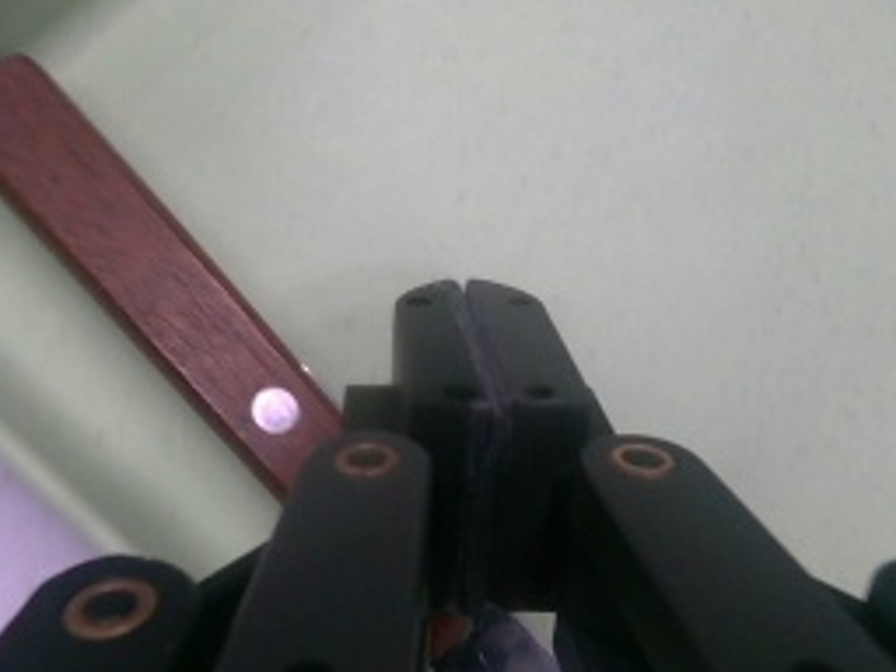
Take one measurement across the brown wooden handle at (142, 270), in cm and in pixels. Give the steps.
Real size ≈ 1.5 cm
Opposite edges: (105, 304), (183, 233)
Size in pixels = √((183 - 105)² + (304 - 233)²) = 105 px
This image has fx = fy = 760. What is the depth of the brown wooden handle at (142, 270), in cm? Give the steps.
Distance from the camera = focal length × real size / size in pixels = 760 × 1.5 / 105 = 10.9 cm
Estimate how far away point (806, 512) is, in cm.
11.4
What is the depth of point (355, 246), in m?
0.112
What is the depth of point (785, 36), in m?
0.122
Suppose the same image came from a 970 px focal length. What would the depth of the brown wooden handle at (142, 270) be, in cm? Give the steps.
Distance from the camera = focal length × real size / size in pixels = 970 × 1.5 / 105 = 13.9 cm
